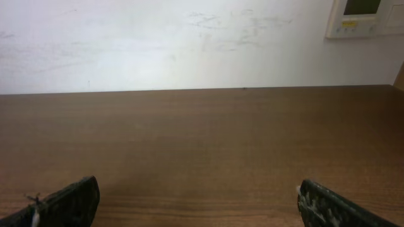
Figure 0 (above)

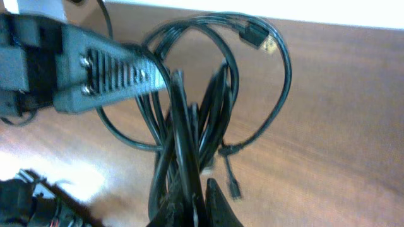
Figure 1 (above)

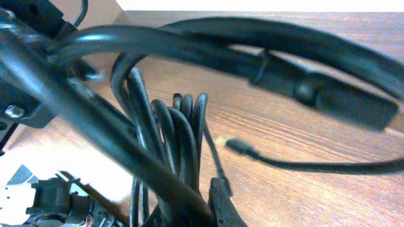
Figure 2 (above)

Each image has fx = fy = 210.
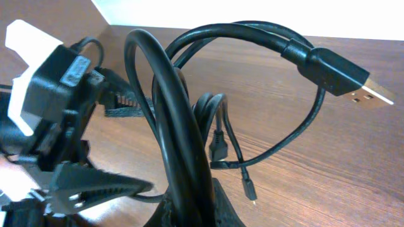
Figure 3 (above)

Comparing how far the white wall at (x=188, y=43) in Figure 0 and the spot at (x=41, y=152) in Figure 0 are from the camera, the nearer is the spot at (x=41, y=152) in Figure 0.
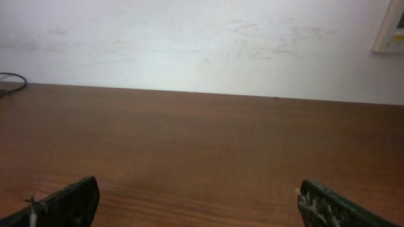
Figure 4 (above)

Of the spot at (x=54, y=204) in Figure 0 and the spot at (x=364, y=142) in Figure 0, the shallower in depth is the spot at (x=54, y=204) in Figure 0.
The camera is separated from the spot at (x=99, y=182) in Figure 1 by 20.3 in.
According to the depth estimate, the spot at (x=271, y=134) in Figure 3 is 19.5 in from the camera.
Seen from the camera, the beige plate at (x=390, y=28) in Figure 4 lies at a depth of 18.5 in.
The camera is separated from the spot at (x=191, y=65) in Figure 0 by 23.5 in.
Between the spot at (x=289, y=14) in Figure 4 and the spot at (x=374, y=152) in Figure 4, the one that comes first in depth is the spot at (x=374, y=152) in Figure 4.
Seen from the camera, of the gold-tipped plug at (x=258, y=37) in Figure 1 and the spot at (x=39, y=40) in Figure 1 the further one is the gold-tipped plug at (x=258, y=37) in Figure 1.
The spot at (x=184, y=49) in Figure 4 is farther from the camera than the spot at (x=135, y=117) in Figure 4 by 3.3 in.
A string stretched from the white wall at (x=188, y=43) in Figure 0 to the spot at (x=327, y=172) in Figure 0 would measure 17.4 in.
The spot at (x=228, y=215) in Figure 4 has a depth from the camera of 10.7 in.
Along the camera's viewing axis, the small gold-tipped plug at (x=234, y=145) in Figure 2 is 19.1 in out.
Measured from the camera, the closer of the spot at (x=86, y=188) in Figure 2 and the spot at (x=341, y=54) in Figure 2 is the spot at (x=341, y=54) in Figure 2.
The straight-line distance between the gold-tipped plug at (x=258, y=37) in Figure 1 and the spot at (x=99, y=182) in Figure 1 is 20.4 in.
